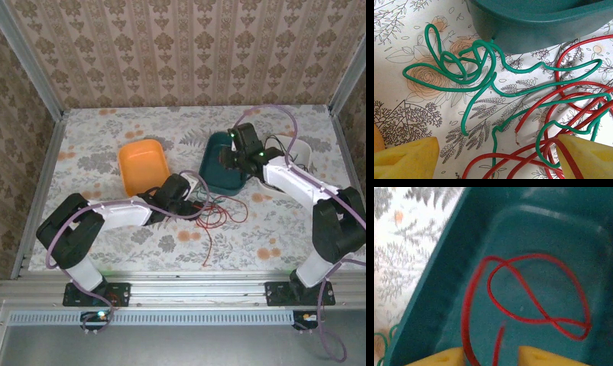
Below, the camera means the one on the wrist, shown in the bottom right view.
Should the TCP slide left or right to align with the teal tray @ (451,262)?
Left.
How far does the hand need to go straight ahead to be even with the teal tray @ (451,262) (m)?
0.123 m.
